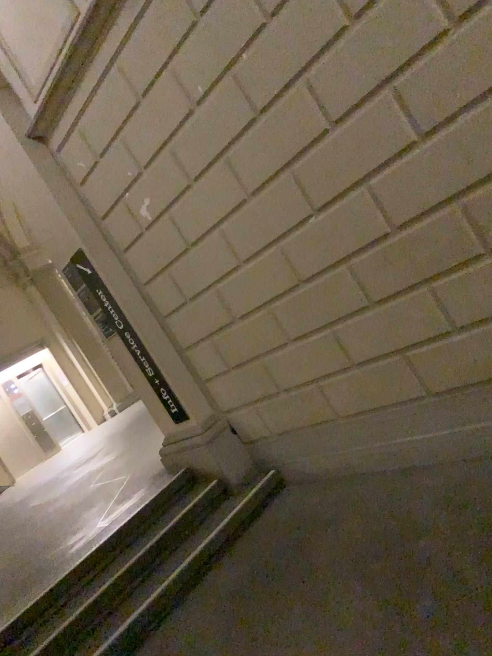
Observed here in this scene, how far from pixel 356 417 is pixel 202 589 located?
1312 millimetres

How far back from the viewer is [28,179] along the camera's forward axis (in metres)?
4.13

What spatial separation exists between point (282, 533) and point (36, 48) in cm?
347

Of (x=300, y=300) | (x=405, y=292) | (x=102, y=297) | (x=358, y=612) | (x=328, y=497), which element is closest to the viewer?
(x=358, y=612)

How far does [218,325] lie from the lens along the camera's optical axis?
3.63 m

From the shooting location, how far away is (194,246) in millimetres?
3443

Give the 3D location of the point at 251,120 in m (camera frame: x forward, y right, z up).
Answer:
(2.76, 0.03, 1.02)

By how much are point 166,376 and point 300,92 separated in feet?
7.48

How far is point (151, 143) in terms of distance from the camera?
3.29m

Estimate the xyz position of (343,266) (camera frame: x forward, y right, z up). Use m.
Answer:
(2.81, 0.51, 0.28)

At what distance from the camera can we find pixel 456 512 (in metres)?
2.40

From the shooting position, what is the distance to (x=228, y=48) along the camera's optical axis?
2676 mm

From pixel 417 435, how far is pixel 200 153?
1978mm

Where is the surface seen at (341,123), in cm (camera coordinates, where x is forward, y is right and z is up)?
(246, 44, 90)

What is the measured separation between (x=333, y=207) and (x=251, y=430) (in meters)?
1.84

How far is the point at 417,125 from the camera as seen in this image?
88.8 inches

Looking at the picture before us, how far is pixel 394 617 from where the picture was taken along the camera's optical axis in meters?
2.02

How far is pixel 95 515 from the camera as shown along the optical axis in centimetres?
456

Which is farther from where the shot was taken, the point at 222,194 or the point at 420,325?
the point at 222,194

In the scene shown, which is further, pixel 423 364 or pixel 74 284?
pixel 74 284

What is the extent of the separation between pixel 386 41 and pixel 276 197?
3.03ft

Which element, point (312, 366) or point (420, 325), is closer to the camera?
point (420, 325)

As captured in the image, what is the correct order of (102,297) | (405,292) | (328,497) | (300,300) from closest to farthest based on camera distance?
(405,292) < (300,300) < (328,497) < (102,297)
